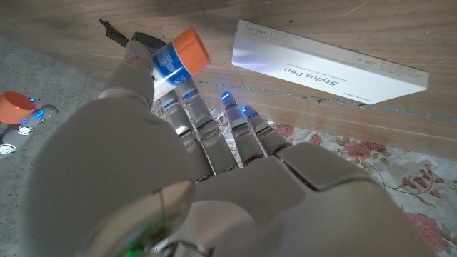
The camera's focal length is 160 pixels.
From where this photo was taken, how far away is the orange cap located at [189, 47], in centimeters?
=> The distance between the lens and the orange cap located at [189, 47] is 11.3 cm.
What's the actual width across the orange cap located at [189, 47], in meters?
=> The width across the orange cap located at [189, 47] works out to 0.019 m.
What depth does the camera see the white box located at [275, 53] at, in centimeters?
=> Seen from the camera, the white box located at [275, 53] lies at a depth of 16.5 cm.
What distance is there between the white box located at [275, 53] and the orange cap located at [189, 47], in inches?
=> From the white box located at [275, 53] to the orange cap located at [189, 47] it is 3.7 in.
